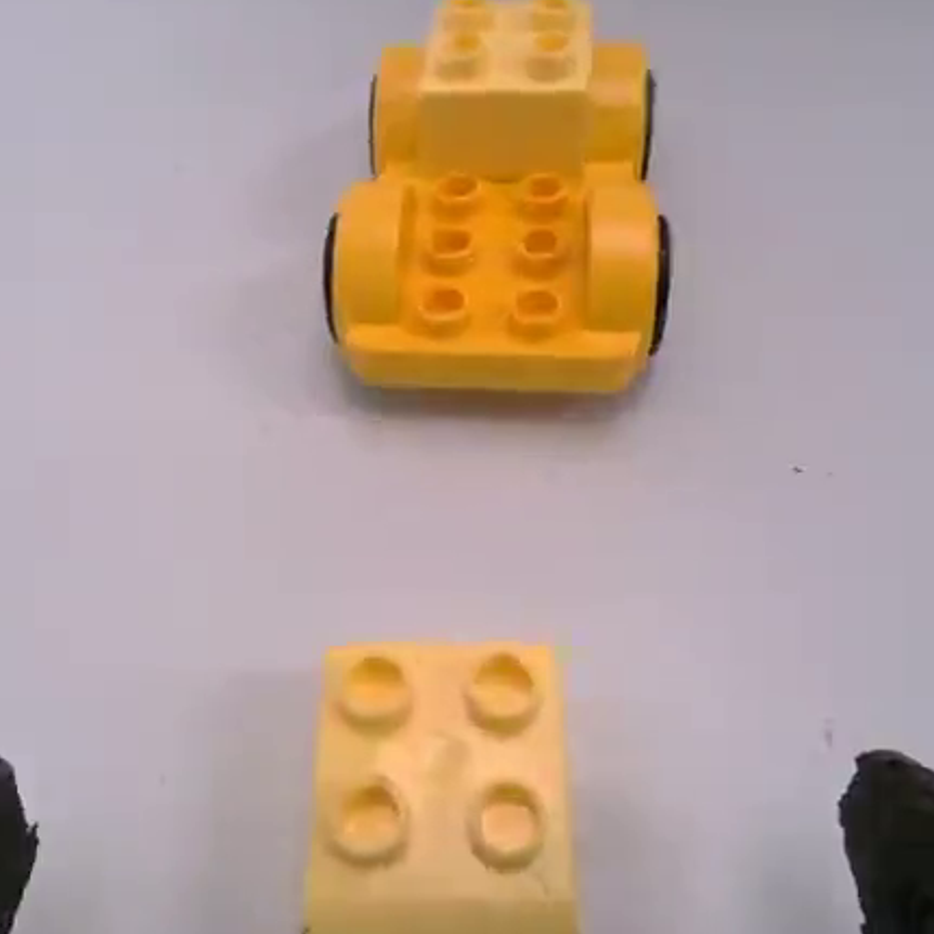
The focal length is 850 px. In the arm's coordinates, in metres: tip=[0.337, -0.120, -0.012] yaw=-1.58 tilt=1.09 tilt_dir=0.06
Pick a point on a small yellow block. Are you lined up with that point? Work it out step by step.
Small yellow block: pixel (438, 924)
Going straight down, the gripper lands at: (445, 818)
Gap right in the picture ~ -0.001 m
Gap up in the picture ~ -0.011 m
Picture right, in the arm's axes = (cos(yaw), sin(yaw)) = (cos(-1.58), sin(-1.58)) = (-0.009, -1.000)
Picture up, in the arm's axes = (-sin(yaw), cos(yaw)) = (1.000, -0.009)
Move = gap right * picture right + gap up * picture up = -0.001 * (-0.009, -1.000) + (-0.011) * (1.000, -0.009) = (-0.011, 0.001) m
Goal = tip + move = (0.337, -0.120) + (-0.011, 0.001) = (0.326, -0.119) m
Length of the move = sqrt((-0.011)**2 + 0.001**2) = 0.011 m
Lined up (within 0.02 m)? 0.011 < 0.02, so yes
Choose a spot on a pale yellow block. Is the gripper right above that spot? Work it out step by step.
Pale yellow block: pixel (503, 100)
Going straight down, the gripper lands at: (445, 818)
Gap right in the picture ~ 0.015 m
Gap up in the picture ~ 0.124 m
Picture right, in the arm's axes = (cos(yaw), sin(yaw)) = (cos(-1.58), sin(-1.58)) = (-0.009, -1.000)
Picture up, in the arm's axes = (-sin(yaw), cos(yaw)) = (1.000, -0.009)
Move = gap right * picture right + gap up * picture up = 0.015 * (-0.009, -1.000) + 0.124 * (1.000, -0.009) = (0.124, -0.016) m
Goal = tip + move = (0.337, -0.120) + (0.124, -0.016) = (0.461, -0.136) m
Length of the move = sqrt(0.124**2 + (-0.016)**2) = 0.125 m
Lined up (within 0.02 m)? 0.125 >= 0.02, so no
